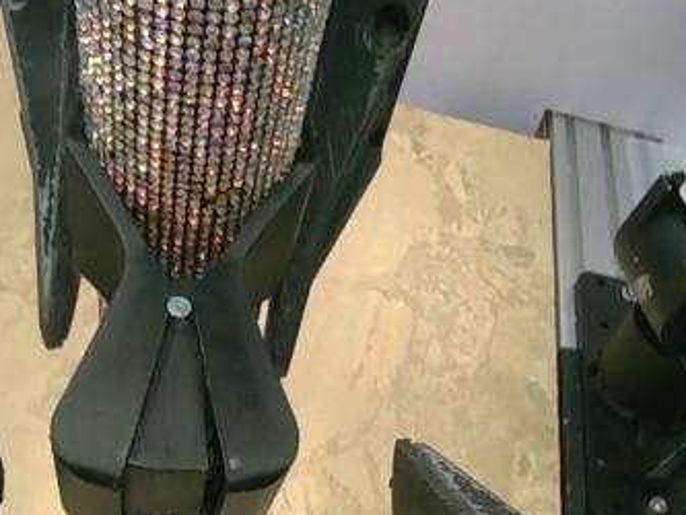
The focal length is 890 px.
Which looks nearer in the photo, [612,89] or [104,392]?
[104,392]

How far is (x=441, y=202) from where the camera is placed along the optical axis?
677 millimetres

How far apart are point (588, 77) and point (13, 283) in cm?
48.9

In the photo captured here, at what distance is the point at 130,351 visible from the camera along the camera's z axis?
0.447ft

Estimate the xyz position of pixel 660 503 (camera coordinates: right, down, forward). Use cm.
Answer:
(17.3, 13.6, 50.0)

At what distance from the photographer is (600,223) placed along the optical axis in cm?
69.2

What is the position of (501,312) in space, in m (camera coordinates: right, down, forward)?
(0.104, 0.037, 0.606)

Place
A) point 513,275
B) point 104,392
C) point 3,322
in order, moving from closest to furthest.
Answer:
1. point 104,392
2. point 3,322
3. point 513,275

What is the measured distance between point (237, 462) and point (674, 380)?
433 millimetres

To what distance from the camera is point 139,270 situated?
149 mm

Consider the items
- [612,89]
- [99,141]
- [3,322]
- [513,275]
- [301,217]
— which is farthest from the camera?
[612,89]

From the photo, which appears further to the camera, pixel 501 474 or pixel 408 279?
pixel 408 279

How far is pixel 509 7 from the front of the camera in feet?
2.382

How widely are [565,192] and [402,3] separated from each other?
1.803ft

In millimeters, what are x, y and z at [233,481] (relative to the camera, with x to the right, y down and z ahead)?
(-16, 33, 128)

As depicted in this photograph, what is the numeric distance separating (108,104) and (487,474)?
40.5cm

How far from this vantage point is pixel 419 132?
2.418 ft

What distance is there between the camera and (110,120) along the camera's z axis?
0.153m

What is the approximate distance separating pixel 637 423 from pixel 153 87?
46.2 cm

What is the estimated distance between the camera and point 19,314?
0.513 metres

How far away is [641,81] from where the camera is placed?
0.756 meters

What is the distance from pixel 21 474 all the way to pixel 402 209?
33.9 centimetres

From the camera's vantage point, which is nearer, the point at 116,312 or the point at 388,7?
the point at 116,312
